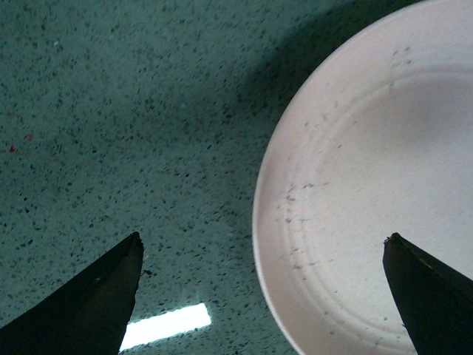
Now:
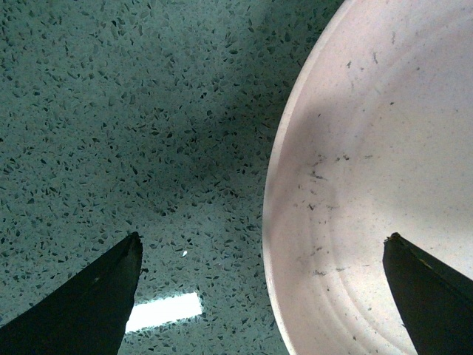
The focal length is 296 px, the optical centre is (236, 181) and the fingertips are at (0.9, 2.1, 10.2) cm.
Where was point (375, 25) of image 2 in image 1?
[323, 97]
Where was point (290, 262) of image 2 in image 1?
[275, 259]
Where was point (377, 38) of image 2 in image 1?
[325, 105]
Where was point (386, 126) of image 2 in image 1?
[337, 162]
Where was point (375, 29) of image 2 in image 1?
[322, 101]
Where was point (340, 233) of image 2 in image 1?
[310, 238]
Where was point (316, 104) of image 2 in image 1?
[286, 152]
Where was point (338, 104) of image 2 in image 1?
[302, 150]
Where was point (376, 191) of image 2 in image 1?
[333, 208]
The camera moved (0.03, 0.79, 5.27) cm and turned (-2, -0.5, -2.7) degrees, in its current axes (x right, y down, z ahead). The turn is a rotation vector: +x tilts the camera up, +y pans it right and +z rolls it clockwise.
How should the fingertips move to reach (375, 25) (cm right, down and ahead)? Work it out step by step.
Match in image 1: (323, 97)
Lens distortion: small
Corrected for the turn = (323, 97) rotated by (2, 0.5, 2.7) degrees = (331, 90)
Shift in y = 90 − 25 = 65 px
Pixels from centre = 90 − 181 = -91 px
Depth = (focal length × move down − pixels from centre × move ahead) / shift = (296 × 0.79 − (-91) × 5.27) / 65 = (233.84 − (-479.57)) / 65 = 713.41 / 65 = 11.0 cm
Right of the camera ≈ 5.3 cm
Down from the camera ≈ -5.9 cm
Offset = (right, down, depth) − fingertips = (5.3, -5.9, 11.0) − (0.9, 2.1, 10.2) = (4.4, -8.0, 0.8) cm
If I closed now, would that point be between the fingertips? no
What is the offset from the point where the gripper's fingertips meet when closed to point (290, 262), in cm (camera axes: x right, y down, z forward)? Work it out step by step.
Match in image 1: (275, 259)
Lens distortion: small
Corrected for the turn = (275, 259) rotated by (2, 0.5, 2.7) degrees = (274, 250)
Shift in x = 274 − 290 = -16 px
Pixels from centre = 274 − 236 = 38 px
Depth = (focal length × move right − pixels from centre × move ahead) / shift = (296 × 0.03 − 38 × 5.27) / (-16) = (8.88 − 200.26) / (-16) = -191.38 / (-16) = 12.0 cm
Right of the camera = (x − centre x) × depth / focal length = (290 − 236) × 12.0 / 296 = 2.2 cm
Down from the camera = (y − centre y) × depth / focal length = (262 − 181) × 12.0 / 296 = 3.3 cm
Offset = (right, down, depth) − fingertips = (2.2, 3.3, 12.0) − (0.9, 2.1, 10.2) = (1.3, 1.2, 1.8) cm
If I closed now, would that point be between the fingertips? maybe
